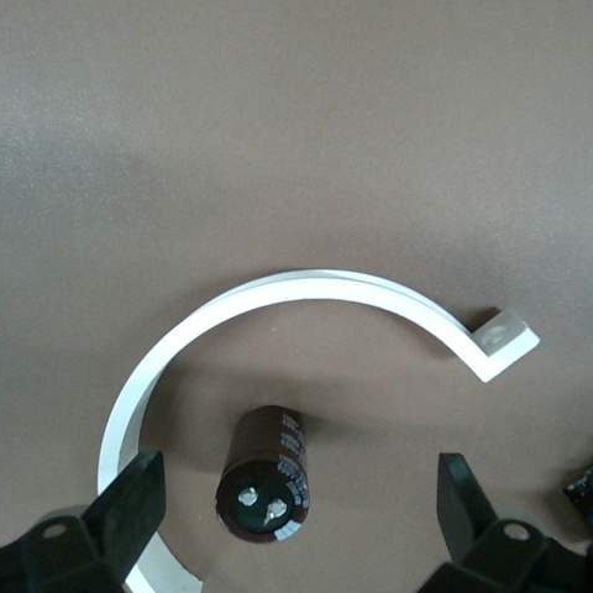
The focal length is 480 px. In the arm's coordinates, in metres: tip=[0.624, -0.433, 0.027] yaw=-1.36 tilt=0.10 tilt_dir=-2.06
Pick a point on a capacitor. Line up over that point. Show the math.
Capacitor: pixel (266, 476)
Where the gripper would land: (301, 482)
Gap right in the picture ≈ -0.011 m
Gap up in the picture ≈ 0.011 m
Picture right, in the arm's axes = (cos(yaw), sin(yaw)) = (cos(-1.36), sin(-1.36)) = (0.209, -0.978)
Picture up, in the arm's axes = (-sin(yaw), cos(yaw)) = (0.978, 0.209)
Move = gap right × picture right + gap up × picture up = -0.011 × (0.209, -0.978) + 0.011 × (0.978, 0.209) = (0.008, 0.013) m
Goal = tip + move = (0.624, -0.433) + (0.008, 0.013) = (0.632, -0.420) m
Length of the move = √(0.008² + 0.013²) = 0.015 m
Lined up before moving (within 0.02 m)? 0.015 < 0.02, so yes
